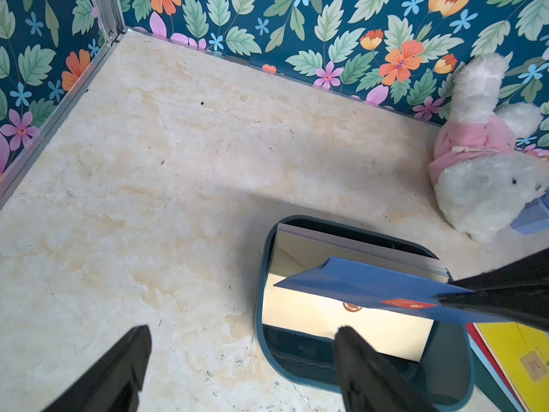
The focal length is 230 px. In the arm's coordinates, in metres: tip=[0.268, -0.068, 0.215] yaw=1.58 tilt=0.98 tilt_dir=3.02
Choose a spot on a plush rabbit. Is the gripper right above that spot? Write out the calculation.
Plush rabbit: pixel (484, 179)
Where the gripper would land: (213, 339)
Error right in the image ≈ 0.375 m
Error up in the image ≈ 0.190 m
Image right, in the arm's axes = (cos(yaw), sin(yaw)) = (cos(1.58), sin(1.58)) = (-0.009, 1.000)
Image up, in the arm's axes = (-sin(yaw), cos(yaw)) = (-1.000, -0.009)
Move = error right · image right + error up · image up = 0.375 · (-0.009, 1.000) + 0.190 · (-1.000, -0.009) = (-0.193, 0.373) m
Target = tip + move = (0.268, -0.068) + (-0.193, 0.373) = (0.075, 0.305) m
Length of the move = √((-0.193)² + 0.373²) = 0.420 m
Lined up (within 0.02 m)? 0.420 ≥ 0.02, so no
